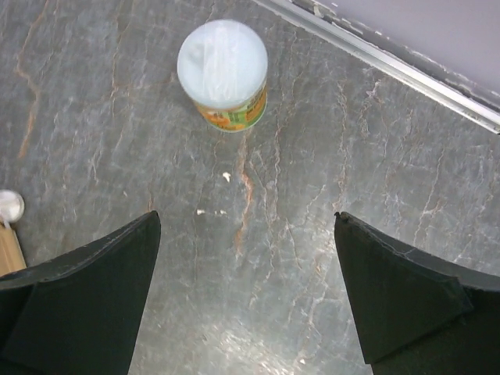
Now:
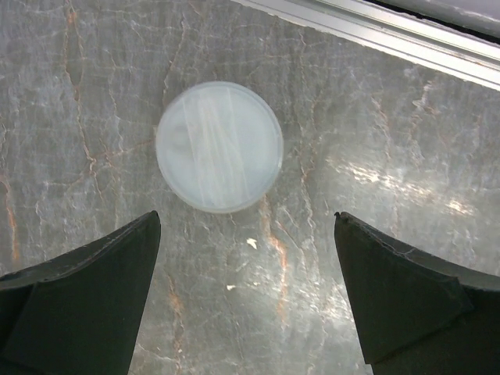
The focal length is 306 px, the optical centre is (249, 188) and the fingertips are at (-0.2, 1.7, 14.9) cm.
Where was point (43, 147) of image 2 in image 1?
[78, 71]
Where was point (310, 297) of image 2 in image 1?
[265, 231]
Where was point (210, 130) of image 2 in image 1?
[220, 49]
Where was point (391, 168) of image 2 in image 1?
[344, 136]
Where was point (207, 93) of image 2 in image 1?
[223, 25]
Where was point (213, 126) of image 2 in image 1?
[222, 47]
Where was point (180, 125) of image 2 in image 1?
[199, 41]
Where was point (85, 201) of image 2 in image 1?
[98, 119]
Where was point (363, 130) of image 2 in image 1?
[328, 105]
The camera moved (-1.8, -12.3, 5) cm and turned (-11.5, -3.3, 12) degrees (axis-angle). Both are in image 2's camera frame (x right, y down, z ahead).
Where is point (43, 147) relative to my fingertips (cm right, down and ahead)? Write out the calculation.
Match in image 1: (78, 71)
Lens distortion: small
Without the rotation = (78, 71) rotated by (11.5, 3.3, -12) degrees = (58, 40)
Parallax in y = 40 − 147 = -107 px
Pixels from centre = 40 − 188 = -148 px
Depth = (focal length × move down − pixels from centre × move ahead) ÷ parallax = (306 × (-12.3) − (-148) × 5) ÷ (-107) = (-3763.8 − (-740)) ÷ (-107) = -3023.8 ÷ (-107) = 28.3 cm
Right of the camera ≈ -19.4 cm
Down from the camera ≈ -3.8 cm
From the fingertips = (right, down, depth) − fingertips = (-19.4, -3.8, 28.3) − (-0.2, 1.7, 14.9) = (-19.2, -5.5, 13.4) cm
Between the fingers? no
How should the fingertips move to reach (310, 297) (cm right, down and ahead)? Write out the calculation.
Match in image 1: (265, 231)
Lens distortion: small
Without the rotation = (265, 231) rotated by (11.5, 3.3, -12) degrees = (285, 164)
Parallax in y = 164 − 297 = -133 px
Pixels from centre = 164 − 188 = -24 px
Depth = (focal length × move down − pixels from centre × move ahead) ÷ parallax = (306 × (-12.3) − (-24) × 5) ÷ (-133) = (-3763.8 − (-120)) ÷ (-133) = -3643.8 ÷ (-133) = 27.4 cm
Right of the camera = (x − centre x) × depth ÷ focal length = (310 − 249) × 27.4 ÷ 306 = 5.5 cm
Down from the camera = (y − centre y) × depth ÷ focal length = (297 − 188) × 27.4 ÷ 306 = 9.8 cm
From the fingertips = (right, down, depth) − fingertips = (5.5, 9.8, 27.4) − (-0.2, 1.7, 14.9) = (5.7, 8.1, 12.5) cm
Between the fingers? no
